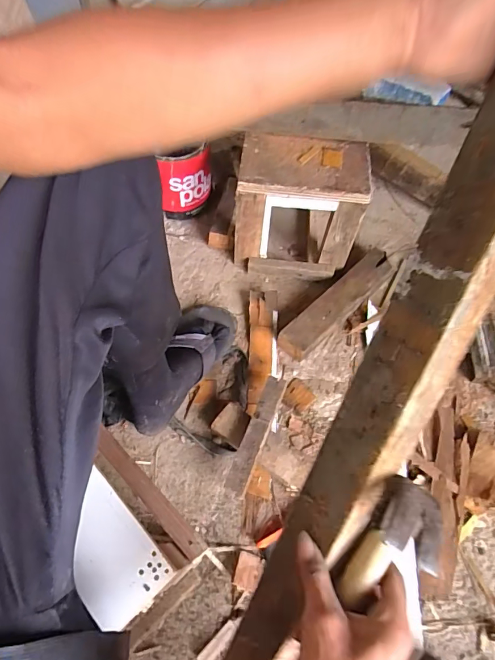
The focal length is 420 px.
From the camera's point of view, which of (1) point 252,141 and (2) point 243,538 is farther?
(1) point 252,141

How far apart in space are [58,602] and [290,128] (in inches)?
30.07

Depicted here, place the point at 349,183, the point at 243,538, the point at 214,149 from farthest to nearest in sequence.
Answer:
the point at 214,149
the point at 349,183
the point at 243,538

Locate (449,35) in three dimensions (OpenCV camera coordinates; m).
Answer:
(0.133, -0.195, 0.297)

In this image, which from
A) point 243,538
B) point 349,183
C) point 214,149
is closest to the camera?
point 243,538

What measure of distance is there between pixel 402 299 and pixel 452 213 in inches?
2.73

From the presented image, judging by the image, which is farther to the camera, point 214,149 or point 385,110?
point 214,149

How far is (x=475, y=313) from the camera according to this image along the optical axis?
32.1cm

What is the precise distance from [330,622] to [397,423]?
6.08 inches

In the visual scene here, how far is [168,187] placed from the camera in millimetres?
871

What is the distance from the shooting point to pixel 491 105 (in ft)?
1.024

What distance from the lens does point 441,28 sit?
289 mm

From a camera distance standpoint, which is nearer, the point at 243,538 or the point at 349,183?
the point at 243,538

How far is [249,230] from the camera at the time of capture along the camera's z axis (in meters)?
0.812

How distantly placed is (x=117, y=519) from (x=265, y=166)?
1.946 feet

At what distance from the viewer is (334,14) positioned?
279 millimetres

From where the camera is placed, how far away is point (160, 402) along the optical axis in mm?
665

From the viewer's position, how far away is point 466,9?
298 mm

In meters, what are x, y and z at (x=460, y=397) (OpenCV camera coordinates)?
(0.379, 0.122, 0.779)

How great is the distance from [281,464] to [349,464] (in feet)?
1.134

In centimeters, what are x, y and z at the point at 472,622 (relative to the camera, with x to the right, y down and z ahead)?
(32.7, 42.9, 62.6)

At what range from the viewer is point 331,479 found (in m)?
0.361

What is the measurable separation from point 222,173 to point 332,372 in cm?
53.0
